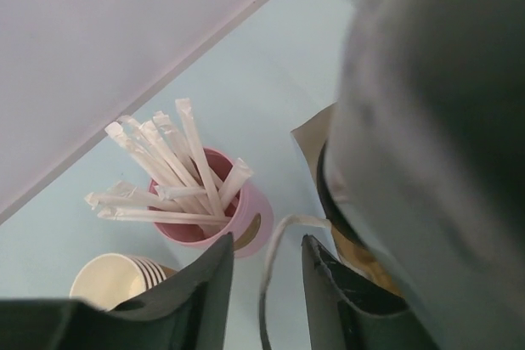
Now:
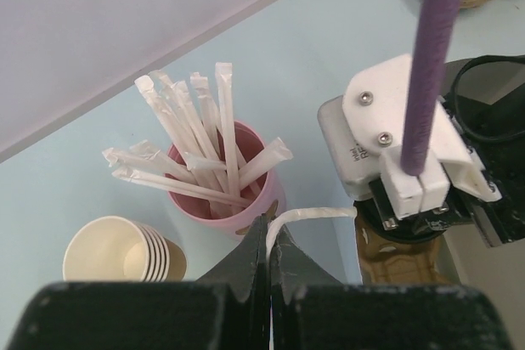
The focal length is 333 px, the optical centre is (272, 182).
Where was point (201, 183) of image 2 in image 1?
[187, 210]
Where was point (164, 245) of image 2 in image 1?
[161, 273]
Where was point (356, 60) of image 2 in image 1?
[319, 69]
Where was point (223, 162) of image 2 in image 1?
[202, 187]
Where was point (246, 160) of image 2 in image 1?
[223, 182]
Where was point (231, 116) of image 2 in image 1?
[199, 145]
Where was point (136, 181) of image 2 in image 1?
[121, 218]
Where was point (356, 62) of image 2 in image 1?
[319, 71]
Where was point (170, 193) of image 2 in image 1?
[156, 224]
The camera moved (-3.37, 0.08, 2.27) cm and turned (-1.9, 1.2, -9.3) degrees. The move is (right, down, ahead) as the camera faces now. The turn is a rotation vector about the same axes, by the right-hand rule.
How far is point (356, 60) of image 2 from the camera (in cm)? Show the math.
Match in image 1: (319, 69)
Lens distortion: small
With the camera's turn undone = (319, 69) rotated by (1.9, -1.2, 9.3) degrees = (331, 66)
Parallax in x = 331 − 356 = -25 px
Pixels from centre = 331 − 272 = 59 px
Depth = (focal length × move right − pixels from centre × move ahead) ÷ parallax = (333 × (-3.37) − 59 × 2.27) ÷ (-25) = (-1122.21 − 133.93) ÷ (-25) = -1256.14 ÷ (-25) = 50.2 cm
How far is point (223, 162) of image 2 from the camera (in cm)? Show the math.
Match in image 1: (202, 187)
Lens distortion: small
With the camera's turn undone = (202, 187) rotated by (1.9, -1.2, 9.3) degrees = (196, 164)
Parallax in x = 196 − 223 = -27 px
Pixels from centre = 196 − 272 = -76 px
Depth = (focal length × move right − pixels from centre × move ahead) ÷ parallax = (333 × (-3.37) − (-76) × 2.27) ÷ (-27) = (-1122.21 − (-172.52)) ÷ (-27) = -949.69 ÷ (-27) = 35.2 cm
